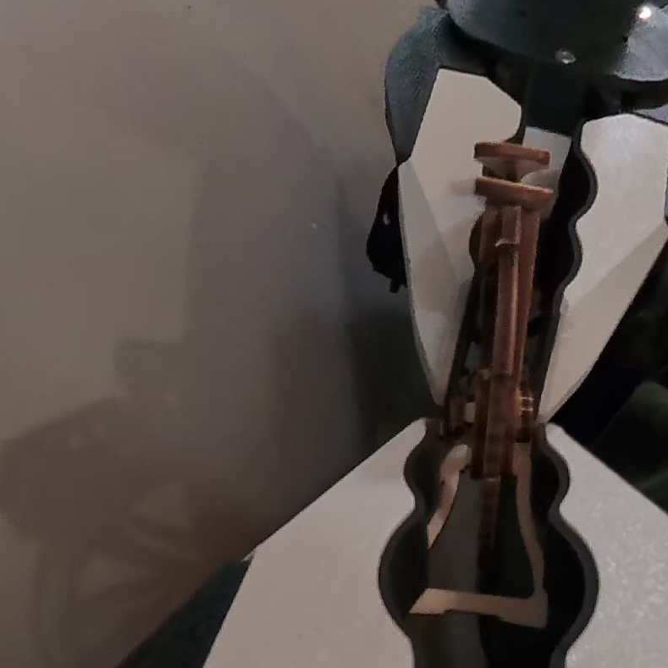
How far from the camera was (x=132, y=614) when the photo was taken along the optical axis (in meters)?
0.115

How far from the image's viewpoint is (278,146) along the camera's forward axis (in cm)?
24.8

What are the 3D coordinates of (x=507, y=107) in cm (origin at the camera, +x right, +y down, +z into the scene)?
(4.9, -5.7, 19.6)

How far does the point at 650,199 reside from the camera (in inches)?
6.80

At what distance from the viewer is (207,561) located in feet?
0.438

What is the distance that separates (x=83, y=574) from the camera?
11.3cm

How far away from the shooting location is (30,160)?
0.152 metres

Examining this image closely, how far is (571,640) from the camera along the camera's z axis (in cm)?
7.3

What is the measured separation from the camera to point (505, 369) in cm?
12.7

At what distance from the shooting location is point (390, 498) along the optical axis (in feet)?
0.345
